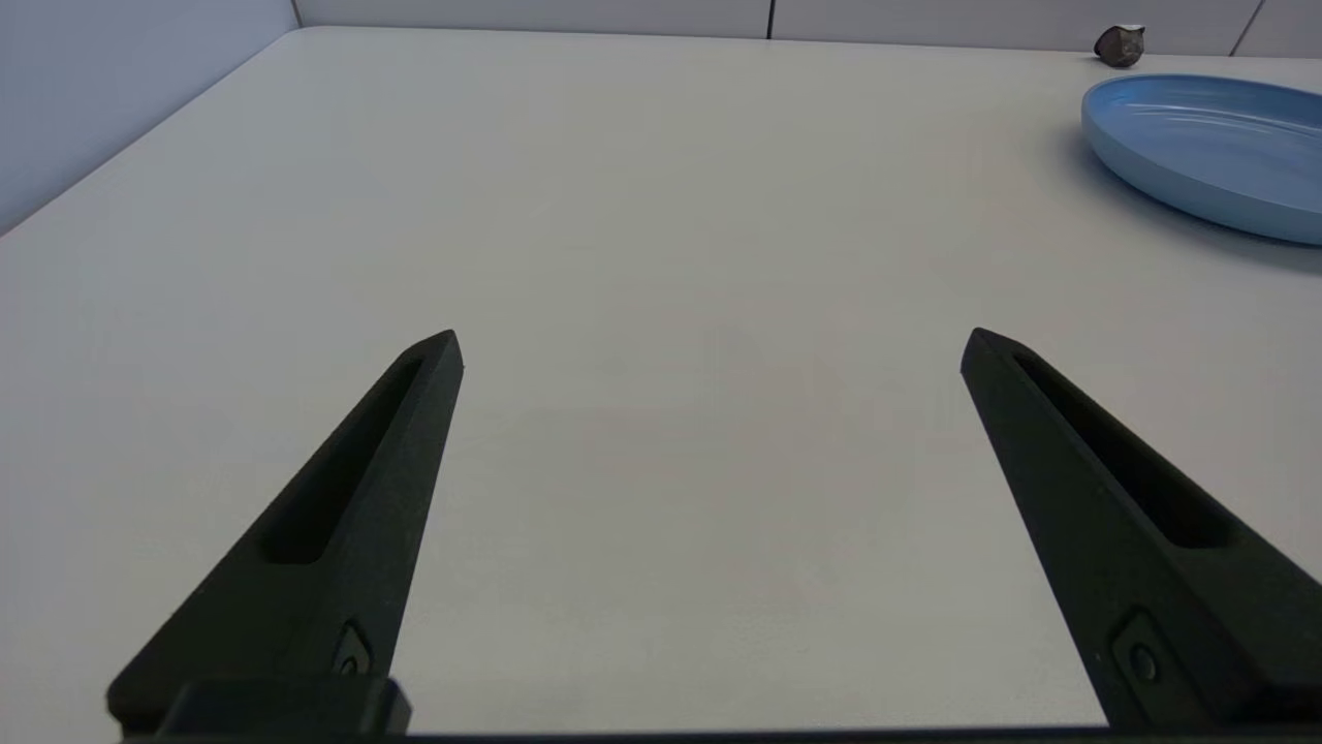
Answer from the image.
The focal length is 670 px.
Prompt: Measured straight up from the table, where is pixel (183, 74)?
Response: Relative to the table, the height of pixel (183, 74) is 17 millimetres.

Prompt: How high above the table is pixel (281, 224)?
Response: Measured up from the table, pixel (281, 224) is at 0 millimetres.

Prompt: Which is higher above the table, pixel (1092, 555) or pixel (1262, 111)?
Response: The one that's higher is pixel (1092, 555).

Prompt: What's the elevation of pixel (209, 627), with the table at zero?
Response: Pixel (209, 627) is 112 millimetres above the table.

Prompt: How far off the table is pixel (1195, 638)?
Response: Pixel (1195, 638) is 111 millimetres above the table.

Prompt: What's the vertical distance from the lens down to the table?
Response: The camera is 174 millimetres above the table.

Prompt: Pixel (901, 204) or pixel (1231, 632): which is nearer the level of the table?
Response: The one that's lower is pixel (901, 204).

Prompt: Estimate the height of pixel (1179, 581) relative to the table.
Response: Pixel (1179, 581) is 113 millimetres above the table.

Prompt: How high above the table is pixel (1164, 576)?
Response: Pixel (1164, 576) is 112 millimetres above the table.

